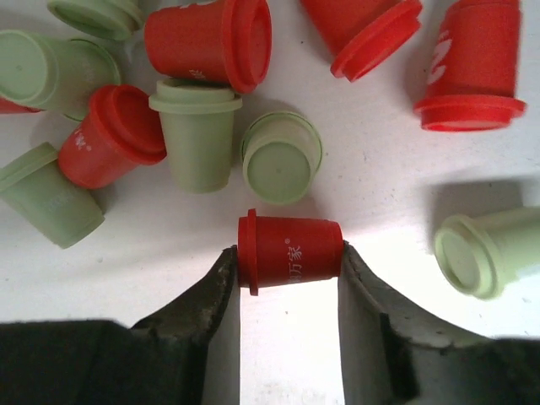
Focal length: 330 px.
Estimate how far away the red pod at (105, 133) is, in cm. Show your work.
True size: about 3.3 cm
Edge pixels: (90, 99), (123, 174)
Size in pixels = sqrt((123 - 90)^2 + (174 - 99)^2) = 82 px
Depth = focal length * true size / size in pixels = 330 * 3.3 / 82 = 13.3 cm
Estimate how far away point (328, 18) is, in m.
0.115
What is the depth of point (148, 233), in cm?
17.2
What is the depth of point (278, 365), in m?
0.187
